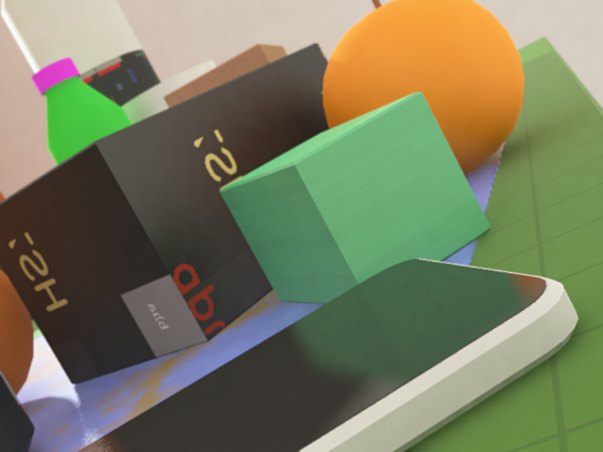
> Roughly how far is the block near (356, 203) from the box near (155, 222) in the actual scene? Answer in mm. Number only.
83
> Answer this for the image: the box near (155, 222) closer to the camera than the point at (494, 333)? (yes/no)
No
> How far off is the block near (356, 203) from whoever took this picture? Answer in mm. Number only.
203
